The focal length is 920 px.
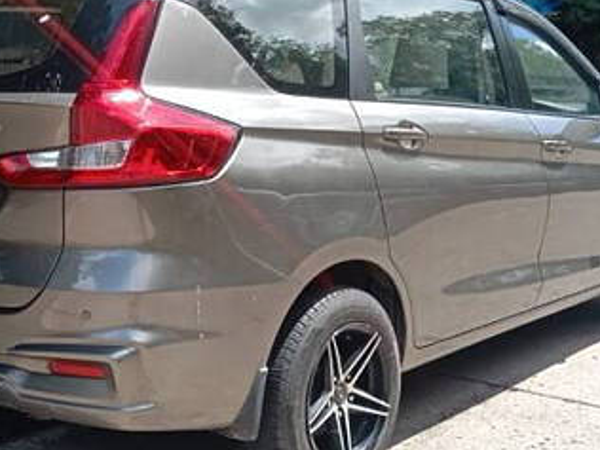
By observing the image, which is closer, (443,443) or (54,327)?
(54,327)

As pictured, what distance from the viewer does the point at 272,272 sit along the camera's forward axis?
2697 millimetres

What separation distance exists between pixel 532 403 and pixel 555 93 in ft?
4.65

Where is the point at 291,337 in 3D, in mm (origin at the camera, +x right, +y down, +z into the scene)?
(-28, 337, 2816)

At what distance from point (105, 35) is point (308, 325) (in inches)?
41.7

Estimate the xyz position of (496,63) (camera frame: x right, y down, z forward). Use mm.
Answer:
(839, -692, 3962)

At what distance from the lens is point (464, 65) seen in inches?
149

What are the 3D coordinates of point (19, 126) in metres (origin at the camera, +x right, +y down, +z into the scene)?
(-0.77, -0.27, 2.49)

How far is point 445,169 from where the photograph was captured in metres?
3.41

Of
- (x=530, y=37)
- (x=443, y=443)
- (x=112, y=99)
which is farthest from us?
(x=530, y=37)

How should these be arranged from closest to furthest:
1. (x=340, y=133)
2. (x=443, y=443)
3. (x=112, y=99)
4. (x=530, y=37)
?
(x=112, y=99), (x=340, y=133), (x=443, y=443), (x=530, y=37)

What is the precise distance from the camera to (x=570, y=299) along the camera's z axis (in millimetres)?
4420

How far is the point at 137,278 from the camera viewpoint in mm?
2444

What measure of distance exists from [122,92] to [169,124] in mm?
155

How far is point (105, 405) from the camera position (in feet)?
8.06

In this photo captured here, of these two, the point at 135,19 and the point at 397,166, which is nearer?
the point at 135,19

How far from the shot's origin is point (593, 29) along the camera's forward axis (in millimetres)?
15161

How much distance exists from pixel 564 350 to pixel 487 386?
0.80 metres

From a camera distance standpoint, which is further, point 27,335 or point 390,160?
point 390,160

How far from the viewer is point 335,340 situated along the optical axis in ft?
9.94

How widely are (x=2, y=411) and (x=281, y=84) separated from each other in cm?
188

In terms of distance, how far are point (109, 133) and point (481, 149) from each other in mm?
1703

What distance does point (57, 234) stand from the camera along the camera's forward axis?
247 cm
